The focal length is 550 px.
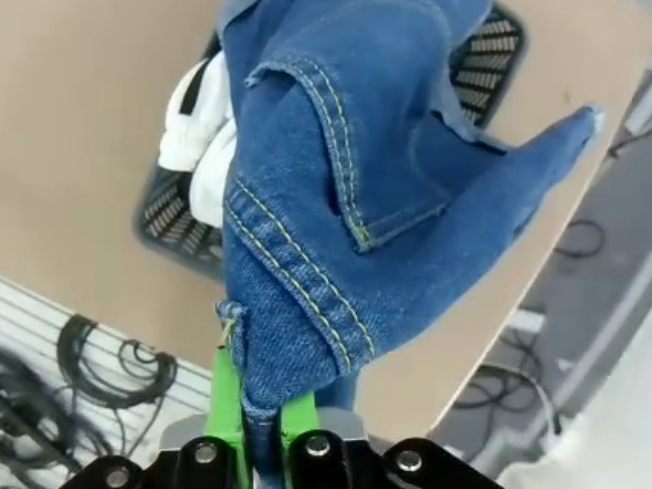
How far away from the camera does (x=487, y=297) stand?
611 millimetres

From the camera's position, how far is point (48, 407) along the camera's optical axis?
766 millimetres

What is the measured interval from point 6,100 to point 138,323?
0.290 m

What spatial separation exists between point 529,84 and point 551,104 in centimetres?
3.4

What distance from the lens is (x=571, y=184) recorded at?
57.0 cm

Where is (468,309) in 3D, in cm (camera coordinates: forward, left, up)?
(61.3, -16.1, -7.3)

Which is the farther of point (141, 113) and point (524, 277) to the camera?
point (524, 277)

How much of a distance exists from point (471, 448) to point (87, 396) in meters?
1.431

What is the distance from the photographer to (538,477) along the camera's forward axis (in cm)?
164.9

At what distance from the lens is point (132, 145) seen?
0.538 metres

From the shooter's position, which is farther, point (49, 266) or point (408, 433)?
point (408, 433)

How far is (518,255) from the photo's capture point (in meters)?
0.596

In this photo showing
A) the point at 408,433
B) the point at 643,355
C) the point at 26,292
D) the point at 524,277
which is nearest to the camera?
the point at 524,277

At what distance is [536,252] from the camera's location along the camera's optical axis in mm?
595

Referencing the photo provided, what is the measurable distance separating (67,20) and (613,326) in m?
1.740

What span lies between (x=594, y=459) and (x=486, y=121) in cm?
148.0

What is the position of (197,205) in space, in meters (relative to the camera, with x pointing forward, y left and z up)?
(0.442, 0.104, 0.032)

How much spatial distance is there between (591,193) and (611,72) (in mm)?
1094

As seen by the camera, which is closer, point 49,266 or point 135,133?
point 135,133

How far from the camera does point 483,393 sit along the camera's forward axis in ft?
5.705

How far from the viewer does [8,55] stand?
49.6cm

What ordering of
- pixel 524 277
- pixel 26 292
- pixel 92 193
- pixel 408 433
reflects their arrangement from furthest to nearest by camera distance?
pixel 26 292
pixel 408 433
pixel 524 277
pixel 92 193

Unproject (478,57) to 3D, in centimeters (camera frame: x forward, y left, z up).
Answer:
(48.2, -14.3, 17.2)
